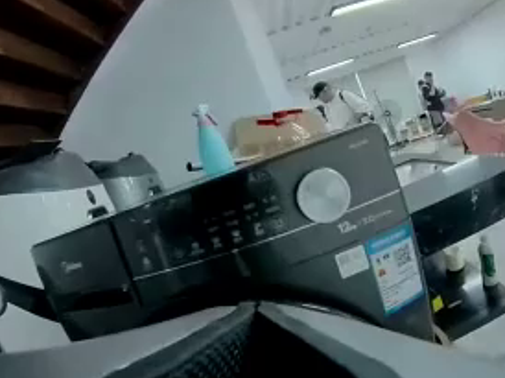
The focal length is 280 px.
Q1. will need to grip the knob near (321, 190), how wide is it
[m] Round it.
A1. 0.07 m.

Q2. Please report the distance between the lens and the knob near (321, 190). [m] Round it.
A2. 0.32 m.

